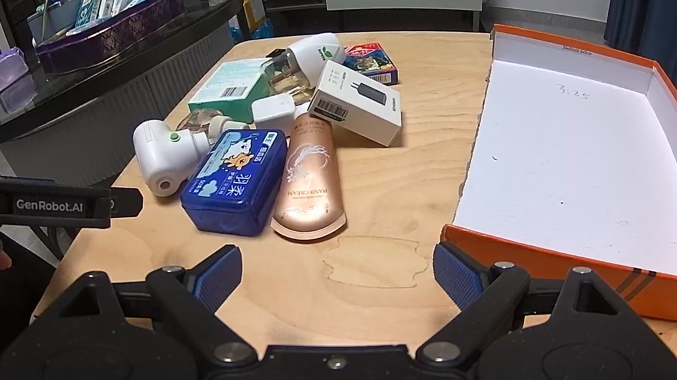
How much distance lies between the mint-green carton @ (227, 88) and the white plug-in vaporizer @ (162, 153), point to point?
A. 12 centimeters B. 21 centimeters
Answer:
A.
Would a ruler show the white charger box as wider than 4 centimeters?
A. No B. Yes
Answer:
B.
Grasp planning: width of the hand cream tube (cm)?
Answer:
4 centimeters
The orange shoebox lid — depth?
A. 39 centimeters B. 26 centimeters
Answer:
B.
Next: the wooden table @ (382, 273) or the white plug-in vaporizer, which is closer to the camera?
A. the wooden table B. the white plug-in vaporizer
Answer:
A.
